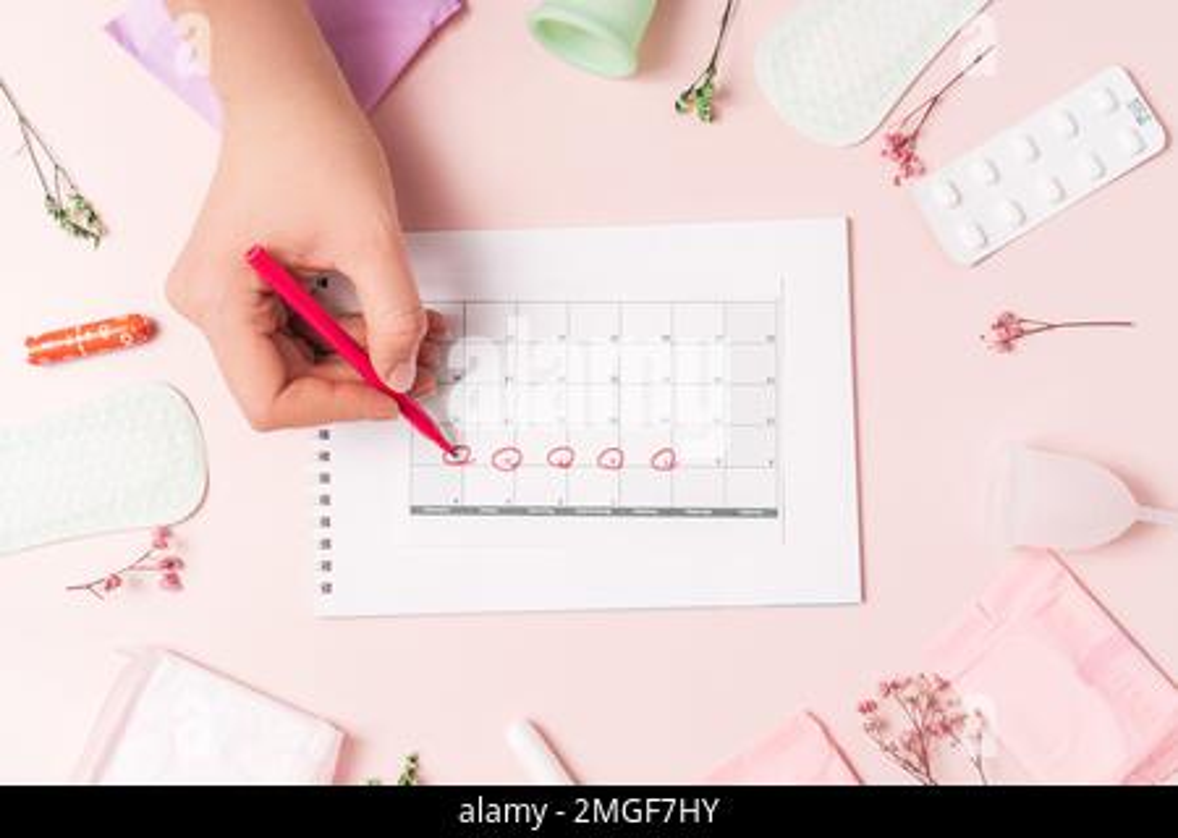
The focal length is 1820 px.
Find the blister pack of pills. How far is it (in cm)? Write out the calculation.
Position in the image: (1040, 166)
Endpoints: (933, 229), (1147, 103)
Size in pixels = √((1147 − 933)² + (229 − 103)²) = 248 px
Physical size ≈ 9.6 cm
Depth = focal length × physical size / size in pixels = 1820 × 9.6 / 248 = 70.5 cm
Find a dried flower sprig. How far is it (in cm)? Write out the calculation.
Position in the image: (1032, 328)
Endpoints: (982, 336), (1134, 323)
Size in pixels = √((1134 − 982)² + (336 − 323)²) = 153 px
Physical size ≈ 5.9 cm
Depth = focal length × physical size / size in pixels = 1820 × 5.9 / 153 = 70.2 cm
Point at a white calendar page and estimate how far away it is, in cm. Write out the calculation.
Position in the image: (611, 430)
Endpoints: (318, 519), (846, 357)
Size in pixels = √((846 − 318)² + (519 − 357)²) = 552 px
Physical size ≈ 21.7 cm
Depth = focal length × physical size / size in pixels = 1820 × 21.7 / 552 = 71.5 cm
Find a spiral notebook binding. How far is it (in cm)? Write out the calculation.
Position in the image: (323, 511)
Endpoints: (323, 428), (323, 595)
Size in pixels = 595 − 428 = 167 px
Physical size ≈ 6.6 cm
Depth = focal length × physical size / size in pixels = 1820 × 6.6 / 167 = 71.9 cm
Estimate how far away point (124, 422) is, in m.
0.716
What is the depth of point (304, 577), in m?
0.715
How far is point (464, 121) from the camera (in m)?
0.711
